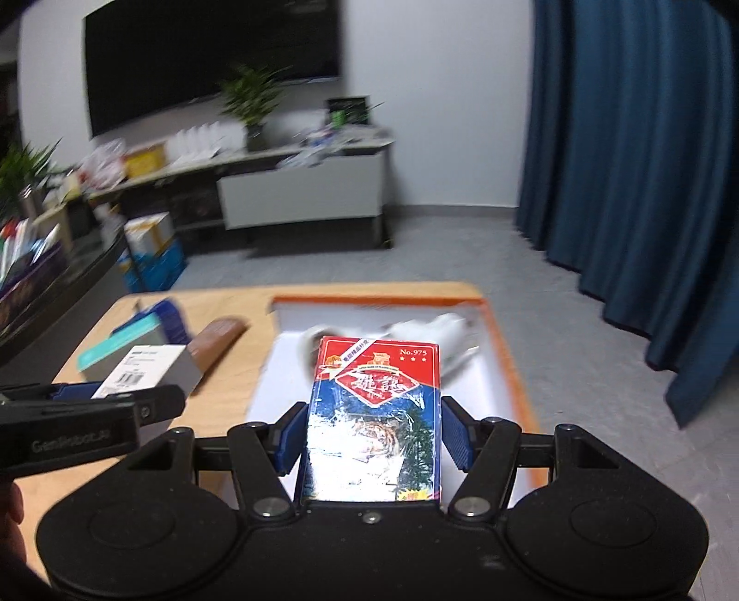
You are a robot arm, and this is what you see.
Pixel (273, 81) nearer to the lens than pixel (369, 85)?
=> Yes.
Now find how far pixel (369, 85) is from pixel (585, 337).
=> ~1426 millimeters.
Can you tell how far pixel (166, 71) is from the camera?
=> ~1093 millimeters.
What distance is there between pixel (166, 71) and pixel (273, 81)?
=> ~619 millimeters.
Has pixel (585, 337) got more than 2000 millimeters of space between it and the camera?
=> No.
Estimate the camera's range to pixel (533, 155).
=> ~1359 millimeters.
